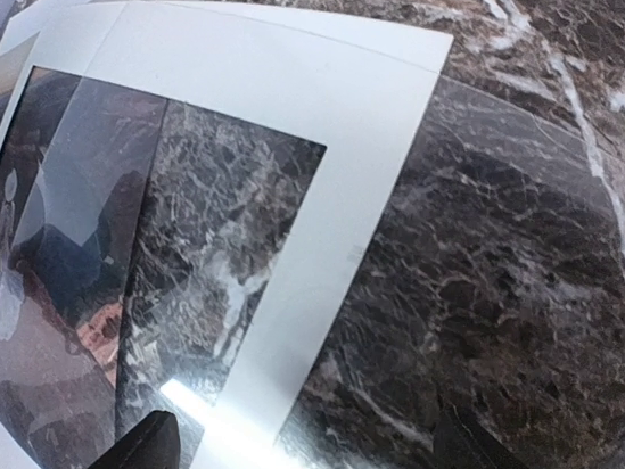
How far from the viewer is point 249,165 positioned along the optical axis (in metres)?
0.13

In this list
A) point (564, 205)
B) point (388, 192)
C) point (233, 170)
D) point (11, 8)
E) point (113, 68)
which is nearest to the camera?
point (564, 205)

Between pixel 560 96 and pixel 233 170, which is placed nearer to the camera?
pixel 560 96

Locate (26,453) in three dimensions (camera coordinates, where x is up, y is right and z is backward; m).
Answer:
(-0.139, -0.180, -0.173)

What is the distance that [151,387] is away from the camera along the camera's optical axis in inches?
5.49

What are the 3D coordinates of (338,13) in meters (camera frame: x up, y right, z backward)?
(0.081, 0.010, -0.126)

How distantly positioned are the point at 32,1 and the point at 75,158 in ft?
0.88

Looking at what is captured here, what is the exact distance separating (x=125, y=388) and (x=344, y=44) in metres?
0.16

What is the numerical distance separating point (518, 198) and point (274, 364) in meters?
0.09

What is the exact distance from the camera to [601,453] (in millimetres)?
77

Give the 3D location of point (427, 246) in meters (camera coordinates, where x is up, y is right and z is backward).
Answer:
(-0.003, 0.032, -0.106)

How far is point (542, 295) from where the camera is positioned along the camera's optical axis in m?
0.09

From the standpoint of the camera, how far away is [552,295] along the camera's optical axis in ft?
0.30

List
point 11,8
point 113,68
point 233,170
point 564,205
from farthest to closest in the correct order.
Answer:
point 11,8, point 113,68, point 233,170, point 564,205

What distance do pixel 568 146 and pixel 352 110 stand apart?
67 millimetres

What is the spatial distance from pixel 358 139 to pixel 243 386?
0.291ft

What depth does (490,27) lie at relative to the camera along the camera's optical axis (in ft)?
0.34

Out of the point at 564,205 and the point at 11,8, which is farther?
the point at 11,8

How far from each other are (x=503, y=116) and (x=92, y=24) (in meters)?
0.24

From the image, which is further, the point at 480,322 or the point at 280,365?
the point at 280,365

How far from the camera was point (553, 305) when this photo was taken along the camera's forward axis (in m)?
0.09

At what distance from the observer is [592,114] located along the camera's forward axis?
9.0cm

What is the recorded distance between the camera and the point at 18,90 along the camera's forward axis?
0.23m
